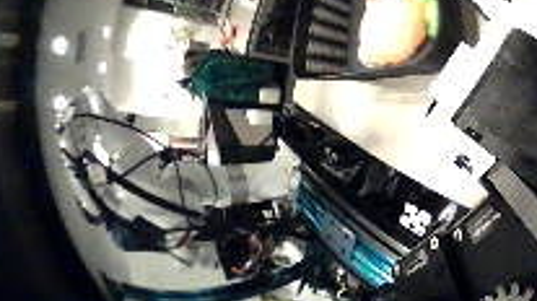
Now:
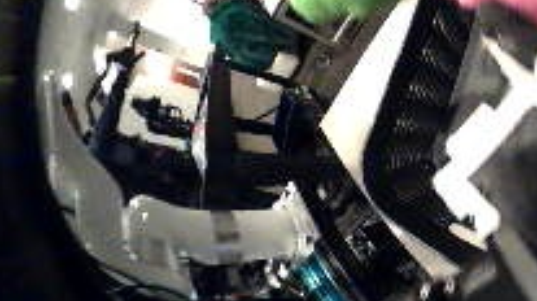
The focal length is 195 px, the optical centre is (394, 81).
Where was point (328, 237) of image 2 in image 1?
[309, 160]
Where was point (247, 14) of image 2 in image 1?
[225, 63]
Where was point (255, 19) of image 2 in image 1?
[233, 65]
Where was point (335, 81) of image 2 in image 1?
hidden
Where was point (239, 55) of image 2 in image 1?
[228, 101]
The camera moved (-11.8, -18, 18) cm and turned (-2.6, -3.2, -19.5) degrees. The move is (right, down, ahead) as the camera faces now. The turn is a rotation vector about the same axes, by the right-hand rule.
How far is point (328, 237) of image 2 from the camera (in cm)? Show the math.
Match in image 1: (309, 160)
Lens distortion: too large to triangulate
Depth by eye ≈ 28.2 cm
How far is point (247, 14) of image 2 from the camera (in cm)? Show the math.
Match in image 1: (225, 63)
Lens distortion: too large to triangulate
Depth by eye ≈ 139.9 cm
